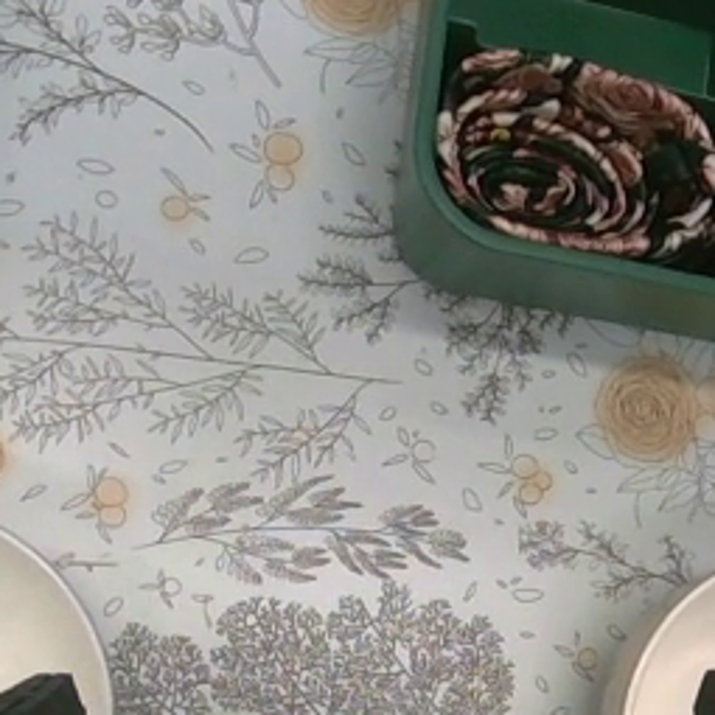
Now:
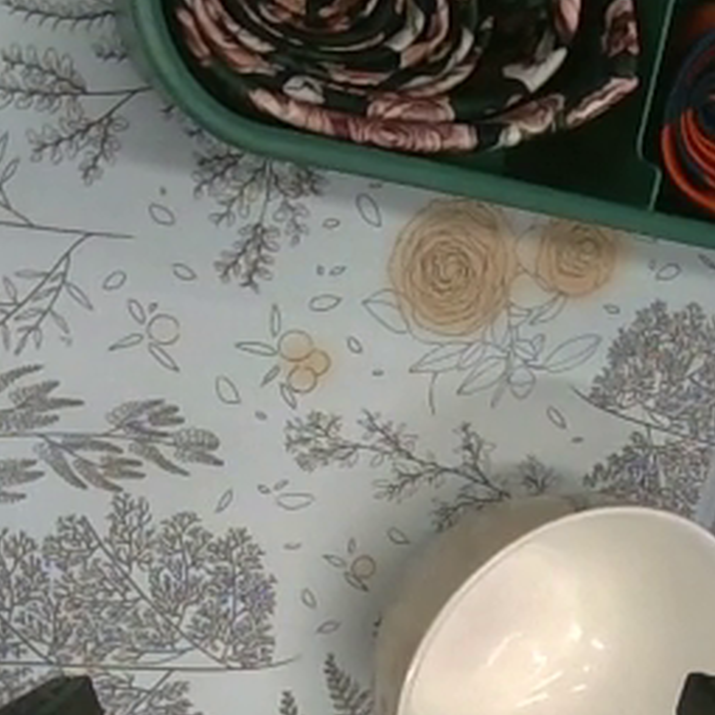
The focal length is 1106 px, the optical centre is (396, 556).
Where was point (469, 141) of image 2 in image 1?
[644, 245]
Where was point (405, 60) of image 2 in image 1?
[596, 228]
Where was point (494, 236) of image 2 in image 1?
[678, 385]
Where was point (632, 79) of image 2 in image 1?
out of view
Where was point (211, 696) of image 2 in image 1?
out of view
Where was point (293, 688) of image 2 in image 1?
out of view
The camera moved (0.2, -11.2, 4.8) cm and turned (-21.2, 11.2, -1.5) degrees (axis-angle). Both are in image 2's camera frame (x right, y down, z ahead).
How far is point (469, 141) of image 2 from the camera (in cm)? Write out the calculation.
Same point in image 1: (644, 245)
Lens distortion: small
Without the rotation = (644, 245) rotated by (21.2, -11.2, 1.5) degrees = (463, -252)
Shift in y = -252 - 141 = -393 px
Pixels from centre = -252 - 556 = -808 px
Depth = (focal length * move down - pixels from centre * move ahead) / shift = (1106 * (-11.2) - (-808) * 4.8) / (-393) = (-12387.2 - (-3878.4)) / (-393) = -8508.8 / (-393) = 21.7 cm
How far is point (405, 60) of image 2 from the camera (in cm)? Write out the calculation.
Same point in image 1: (596, 228)
Lens distortion: small
Without the rotation = (596, 228) rotated by (21.2, -11.2, 1.5) degrees = (410, -284)
Shift in y = -284 - 60 = -344 px
Pixels from centre = -284 - 556 = -840 px
Depth = (focal length * move down - pixels from centre * move ahead) / shift = (1106 * (-11.2) - (-840) * 4.8) / (-344) = (-12387.2 - (-4032)) / (-344) = -8355.2 / (-344) = 24.3 cm
